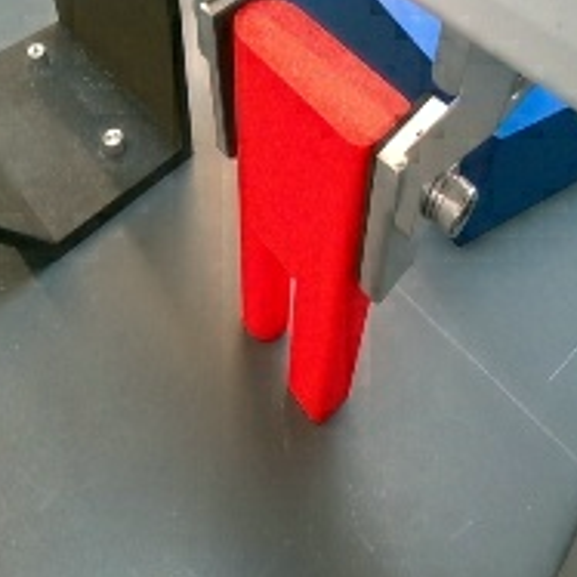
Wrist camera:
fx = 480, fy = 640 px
Operator: depth from camera for the surface at (38, 239)
[centimeters]
Robot: 20.1
Operator: Camera distance of the surface at (121, 57) (centimeters)?
Robot: 24.6
Operator: What's the camera's distance to the surface at (87, 319) (centimeters)?
Robot: 20.0
Operator: Distance of the surface at (556, 307) relative to the surface at (121, 57) (centimeters)?
Robot: 23.0
Operator: Say the depth of the surface at (365, 371). [centimeters]
Robot: 19.6
Operator: The surface at (223, 300) and the surface at (232, 131): which one is nearer to the camera?
Robot: surface at (232, 131)
Operator: What's the distance to the surface at (556, 307) from the camera position (centimeters)?
Robot: 21.7
Operator: What's the spatial distance between the surface at (38, 239) and the surface at (223, 300) (centimeters)?
Robot: 8.0
